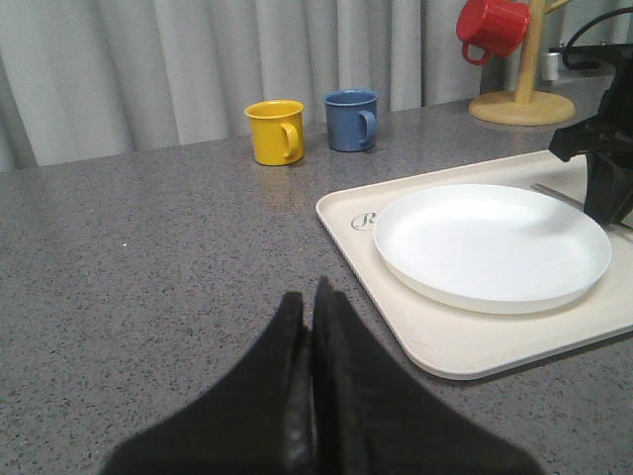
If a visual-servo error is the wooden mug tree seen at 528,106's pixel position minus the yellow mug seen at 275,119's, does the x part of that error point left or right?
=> Right.
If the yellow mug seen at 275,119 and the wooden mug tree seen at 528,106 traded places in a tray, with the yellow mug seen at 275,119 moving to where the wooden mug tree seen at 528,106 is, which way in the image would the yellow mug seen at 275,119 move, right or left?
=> Right.
